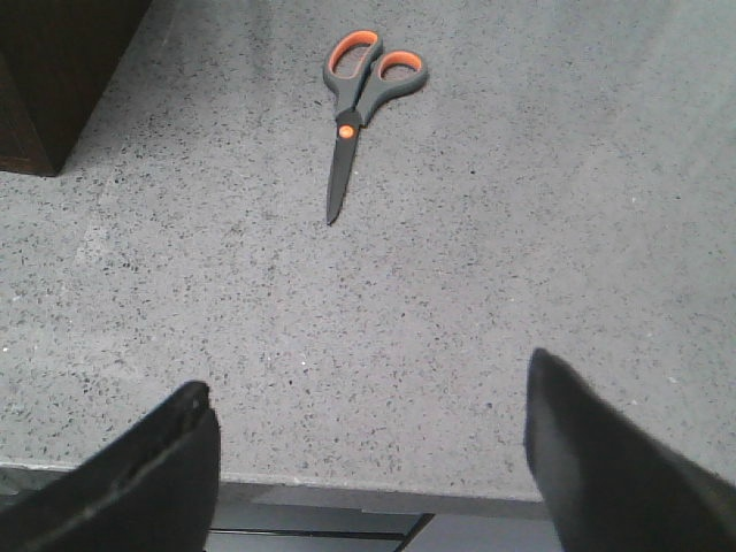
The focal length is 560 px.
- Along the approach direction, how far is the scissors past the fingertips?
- 34.9cm
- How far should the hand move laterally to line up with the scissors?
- 0.8cm to the left
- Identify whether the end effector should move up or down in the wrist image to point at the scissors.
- up
